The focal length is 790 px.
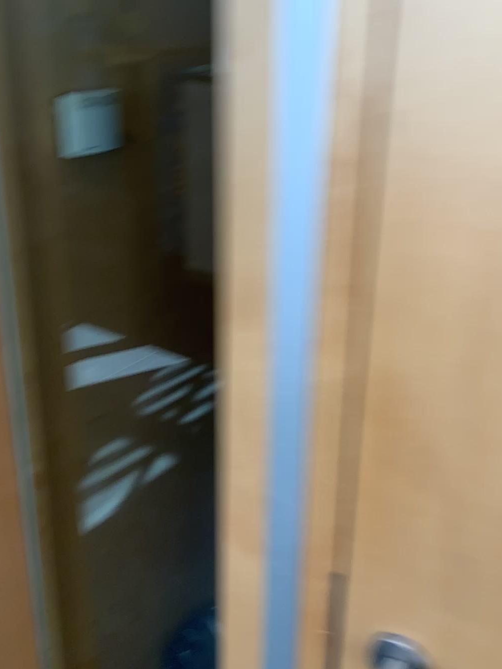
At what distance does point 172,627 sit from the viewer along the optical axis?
1650mm

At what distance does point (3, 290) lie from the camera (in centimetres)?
96

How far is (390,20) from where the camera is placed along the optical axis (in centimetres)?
49

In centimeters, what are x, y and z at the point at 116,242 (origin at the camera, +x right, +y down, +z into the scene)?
(-21, -14, 122)

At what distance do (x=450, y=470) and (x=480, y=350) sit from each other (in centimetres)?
10

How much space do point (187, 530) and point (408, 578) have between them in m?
1.02

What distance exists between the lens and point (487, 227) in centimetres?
49

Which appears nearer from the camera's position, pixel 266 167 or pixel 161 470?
pixel 266 167

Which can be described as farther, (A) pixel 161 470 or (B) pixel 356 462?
(A) pixel 161 470

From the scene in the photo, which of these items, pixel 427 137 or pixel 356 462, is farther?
pixel 356 462

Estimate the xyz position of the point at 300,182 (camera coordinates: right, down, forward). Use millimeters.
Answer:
(36, -110, 571)

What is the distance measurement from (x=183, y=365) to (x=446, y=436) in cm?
78

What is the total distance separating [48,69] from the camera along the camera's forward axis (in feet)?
3.32

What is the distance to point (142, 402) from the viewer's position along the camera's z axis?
3.86ft

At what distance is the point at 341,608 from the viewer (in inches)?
27.0

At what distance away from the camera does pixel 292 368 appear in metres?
0.63

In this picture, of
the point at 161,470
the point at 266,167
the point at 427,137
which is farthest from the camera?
the point at 161,470

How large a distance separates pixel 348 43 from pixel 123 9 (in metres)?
0.65

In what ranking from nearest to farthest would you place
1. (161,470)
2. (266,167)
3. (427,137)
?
(427,137)
(266,167)
(161,470)

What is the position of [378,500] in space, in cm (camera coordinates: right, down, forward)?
(10, 13, 62)

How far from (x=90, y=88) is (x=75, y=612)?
0.85 meters

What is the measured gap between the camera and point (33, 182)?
39.7 inches

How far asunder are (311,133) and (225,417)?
303mm
